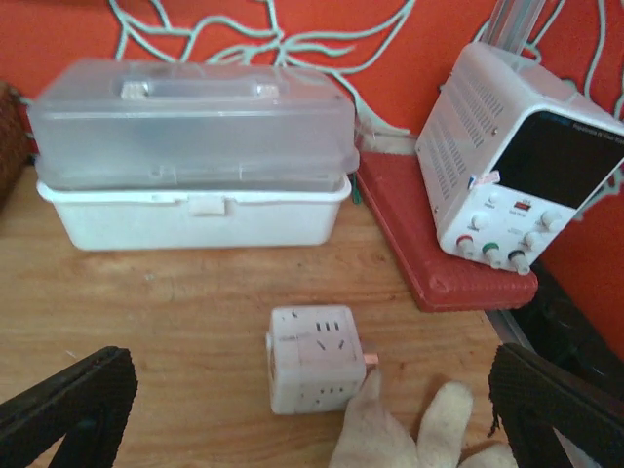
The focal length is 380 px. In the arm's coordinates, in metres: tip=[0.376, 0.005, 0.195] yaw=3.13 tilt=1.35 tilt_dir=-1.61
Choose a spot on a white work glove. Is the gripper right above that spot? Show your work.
White work glove: at (373, 439)
Spot straight below the gripper: below the image
Offset right in the image ≈ 0.060 m
Offset up in the image ≈ 0.047 m
Image right, in the arm's axes = (cos(yaw), sin(yaw)) = (cos(3.13), sin(3.13)) = (-1.000, 0.012)
Image up, in the arm's axes = (-sin(yaw), cos(yaw)) = (-0.012, -1.000)
Move = offset right × image right + offset up × image up = 0.060 × (-1.000, 0.012) + 0.047 × (-0.012, -1.000) = (-0.061, -0.046) m
Goal = tip + move = (0.376, 0.005) + (-0.061, -0.046) = (0.315, -0.041) m
Length of the move = √((-0.061)² + (-0.046)²) = 0.076 m
Lined up (within 0.02 m)? 0.076 ≥ 0.02, so no
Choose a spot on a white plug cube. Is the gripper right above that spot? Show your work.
White plug cube: at (317, 366)
Spot straight below the gripper: below the image
Offset right in the image ≈ 0.020 m
Offset up in the image ≈ 0.076 m
Image right, in the arm's axes = (cos(yaw), sin(yaw)) = (cos(3.13), sin(3.13)) = (-1.000, 0.012)
Image up, in the arm's axes = (-sin(yaw), cos(yaw)) = (-0.012, -1.000)
Move = offset right × image right + offset up × image up = 0.020 × (-1.000, 0.012) + 0.076 × (-0.012, -1.000) = (-0.021, -0.076) m
Goal = tip + move = (0.376, 0.005) + (-0.021, -0.076) = (0.355, -0.071) m
Length of the move = √((-0.021)² + (-0.076)²) = 0.079 m
Lined up (within 0.02 m)? 0.079 ≥ 0.02, so no
